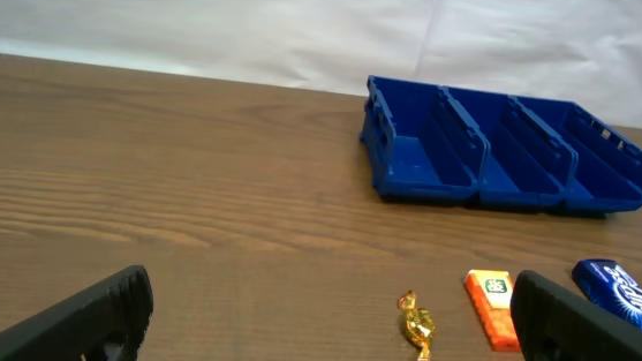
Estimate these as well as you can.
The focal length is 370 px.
**Taking the blue pack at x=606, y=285 as the reference point, is the gold candy to the right or to the left in the picture? Format: JSON**
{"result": "left"}

**If the goal is clearance from the blue three-compartment tray at x=528, y=149, is the correct sideways move for the gripper right or left? Format: JSON**
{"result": "left"}

**In camera depth, does carrying the blue three-compartment tray at x=528, y=149 to the gold candy take it farther from the lens or closer to the lens? Format: JSON**
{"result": "closer"}

**To reach the blue three-compartment tray at x=528, y=149 in this image, which way should the gold candy go vertically? Format: JSON**
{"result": "up"}

**which way does the blue pack move in the image to get to the blue three-compartment tray at x=528, y=149, up or down? Format: JSON**
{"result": "up"}

